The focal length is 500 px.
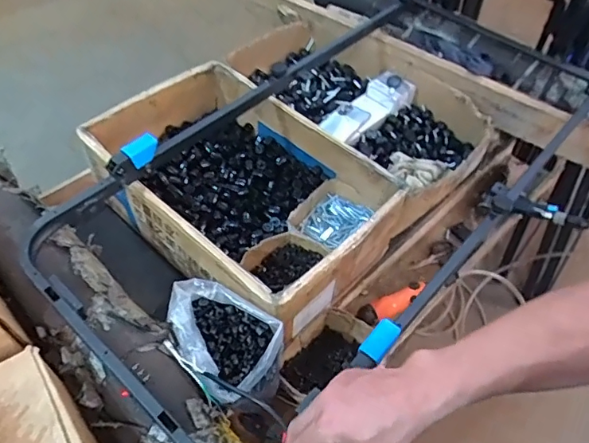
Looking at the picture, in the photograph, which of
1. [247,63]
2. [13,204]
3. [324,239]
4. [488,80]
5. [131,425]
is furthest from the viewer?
[247,63]

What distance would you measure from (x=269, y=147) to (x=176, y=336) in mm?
493

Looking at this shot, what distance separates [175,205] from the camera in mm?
936

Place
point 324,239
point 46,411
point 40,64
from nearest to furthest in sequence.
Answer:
1. point 46,411
2. point 324,239
3. point 40,64

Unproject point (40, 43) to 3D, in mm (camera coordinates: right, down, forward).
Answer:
(-1005, -703, 1959)

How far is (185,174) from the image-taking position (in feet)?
3.29

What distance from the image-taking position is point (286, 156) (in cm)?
103.7

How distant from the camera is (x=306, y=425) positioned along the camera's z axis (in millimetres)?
475

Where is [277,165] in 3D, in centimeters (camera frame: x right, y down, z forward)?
(-3.5, -11.6, 102.6)

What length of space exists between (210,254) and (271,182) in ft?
0.97

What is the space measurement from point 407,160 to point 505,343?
22.45 inches

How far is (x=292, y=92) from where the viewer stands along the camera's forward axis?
1.20 m

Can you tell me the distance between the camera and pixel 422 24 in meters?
1.22

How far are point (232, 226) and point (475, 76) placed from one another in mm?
619

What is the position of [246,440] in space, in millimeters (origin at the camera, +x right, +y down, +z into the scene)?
(-76, 344, 780)

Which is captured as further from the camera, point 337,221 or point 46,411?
point 337,221

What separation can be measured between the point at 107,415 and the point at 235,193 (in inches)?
19.90

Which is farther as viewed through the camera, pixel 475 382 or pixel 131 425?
pixel 131 425

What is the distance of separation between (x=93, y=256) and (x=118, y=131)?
300 mm

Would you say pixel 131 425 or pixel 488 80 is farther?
pixel 488 80

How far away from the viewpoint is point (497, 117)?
1113 mm

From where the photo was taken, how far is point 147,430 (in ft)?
1.92

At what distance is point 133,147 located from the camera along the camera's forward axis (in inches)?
30.33
